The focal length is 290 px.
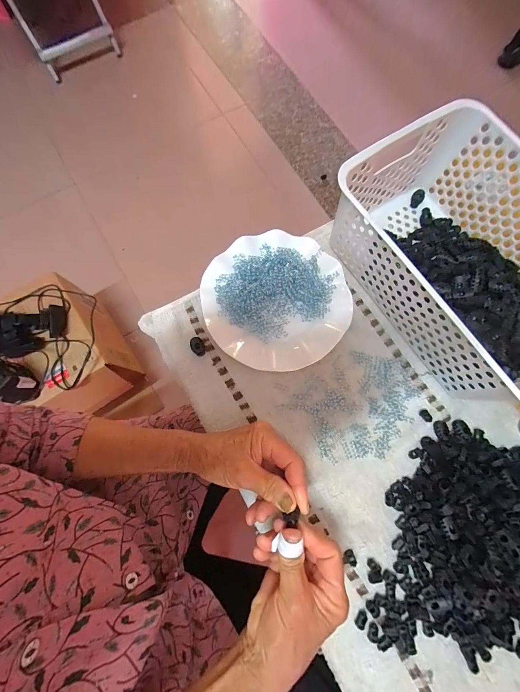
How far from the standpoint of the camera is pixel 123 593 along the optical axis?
260 millimetres

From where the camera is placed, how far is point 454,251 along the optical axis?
1.281 ft

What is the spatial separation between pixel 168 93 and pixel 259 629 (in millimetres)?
1449

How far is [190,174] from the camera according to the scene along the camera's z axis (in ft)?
4.478

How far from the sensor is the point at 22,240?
1.360m

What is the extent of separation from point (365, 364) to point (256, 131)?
1.185 m

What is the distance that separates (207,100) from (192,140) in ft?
0.630

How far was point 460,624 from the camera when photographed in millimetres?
292

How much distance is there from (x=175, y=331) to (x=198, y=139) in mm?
1189

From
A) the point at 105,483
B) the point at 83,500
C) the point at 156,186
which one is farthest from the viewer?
the point at 156,186

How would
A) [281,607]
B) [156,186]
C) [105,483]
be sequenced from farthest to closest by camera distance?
[156,186] → [105,483] → [281,607]

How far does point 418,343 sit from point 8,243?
1759 millimetres

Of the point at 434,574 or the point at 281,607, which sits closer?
the point at 281,607

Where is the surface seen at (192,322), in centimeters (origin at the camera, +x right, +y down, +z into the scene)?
(-8.9, -3.1, 37.9)

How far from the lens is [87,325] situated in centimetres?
67.0

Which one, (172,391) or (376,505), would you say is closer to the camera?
(376,505)

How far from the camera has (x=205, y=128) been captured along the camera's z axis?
114.4 centimetres

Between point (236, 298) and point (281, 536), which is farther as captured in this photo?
point (236, 298)

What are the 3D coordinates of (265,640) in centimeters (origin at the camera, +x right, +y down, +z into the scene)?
(0.5, 24.7, 24.1)

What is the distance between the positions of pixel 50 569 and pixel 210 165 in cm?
148.8

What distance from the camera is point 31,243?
1378mm

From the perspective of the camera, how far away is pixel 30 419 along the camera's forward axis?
0.315 meters

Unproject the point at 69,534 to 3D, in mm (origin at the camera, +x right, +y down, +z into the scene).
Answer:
(-175, 174, 264)
